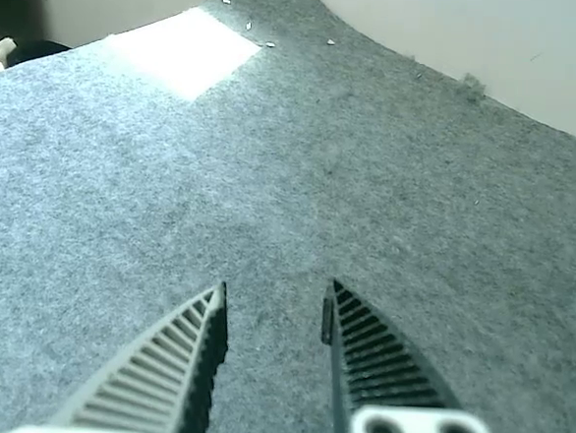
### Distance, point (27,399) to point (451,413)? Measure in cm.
19.8 cm

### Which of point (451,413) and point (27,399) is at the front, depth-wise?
Point (451,413)

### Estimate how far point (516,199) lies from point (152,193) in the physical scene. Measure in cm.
27.0 cm

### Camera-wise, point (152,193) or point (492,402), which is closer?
Point (492,402)

